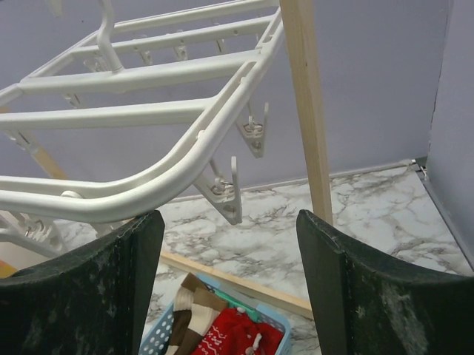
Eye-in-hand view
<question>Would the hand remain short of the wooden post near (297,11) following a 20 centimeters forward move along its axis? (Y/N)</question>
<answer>N</answer>
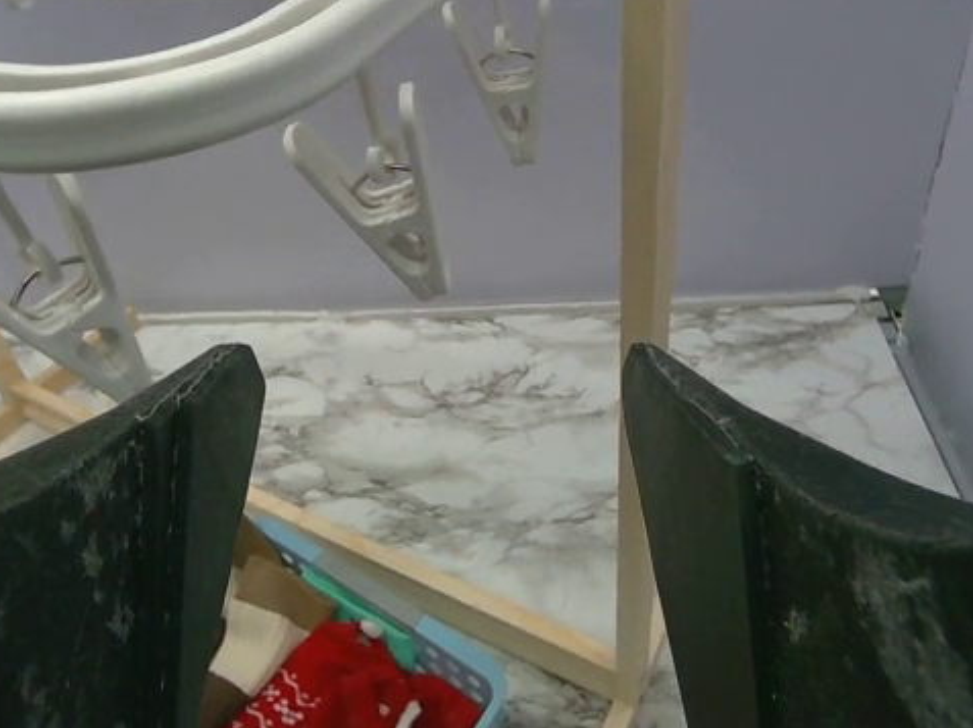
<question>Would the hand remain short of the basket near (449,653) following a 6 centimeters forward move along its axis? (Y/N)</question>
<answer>N</answer>
